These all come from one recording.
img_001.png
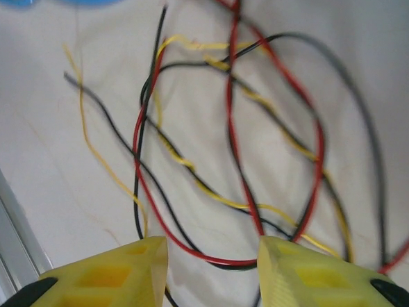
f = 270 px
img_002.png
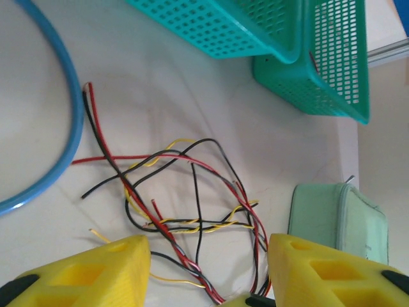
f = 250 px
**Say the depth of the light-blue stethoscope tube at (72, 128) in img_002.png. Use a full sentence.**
The distance between the camera and the light-blue stethoscope tube at (72, 128) in img_002.png comes out to 213 millimetres.

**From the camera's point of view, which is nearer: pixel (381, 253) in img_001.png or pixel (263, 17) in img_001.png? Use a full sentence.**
Of pixel (381, 253) in img_001.png and pixel (263, 17) in img_001.png, the one in front from the camera's view is pixel (381, 253) in img_001.png.

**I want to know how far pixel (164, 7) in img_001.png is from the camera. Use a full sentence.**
From the lens, pixel (164, 7) in img_001.png is about 233 millimetres away.

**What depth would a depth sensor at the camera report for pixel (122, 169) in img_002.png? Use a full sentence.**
Relative to the camera, pixel (122, 169) in img_002.png sits at a depth of 242 millimetres.

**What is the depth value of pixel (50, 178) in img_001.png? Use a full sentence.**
Pixel (50, 178) in img_001.png appears at a camera distance of 252 millimetres.

